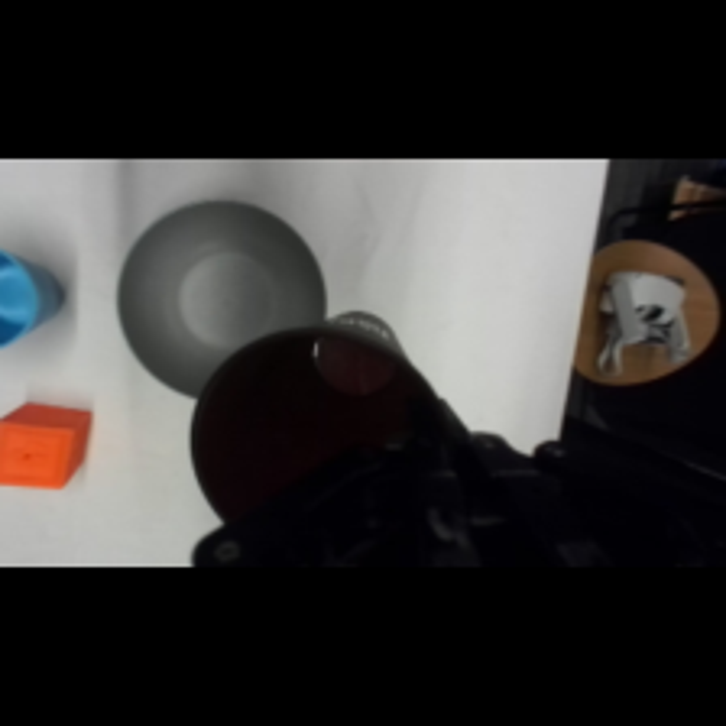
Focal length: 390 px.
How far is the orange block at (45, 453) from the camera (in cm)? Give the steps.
Real size ~ 7.0 cm
Edges: (45, 406), (45, 487)
Size in the image = 487 - 406 = 81 px
Distance from the camera = focal length * real size / size in the image = 390 * 7.0 / 81 = 33.7 cm
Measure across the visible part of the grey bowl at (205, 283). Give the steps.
Real size ~ 16.7 cm
Edges: (127, 340), (296, 237)
Size in the image = sqrt((296 - 127)**2 + (340 - 237)**2) = 198 px
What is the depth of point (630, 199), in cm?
133.0
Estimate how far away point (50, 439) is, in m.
0.325
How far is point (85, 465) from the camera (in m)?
0.379
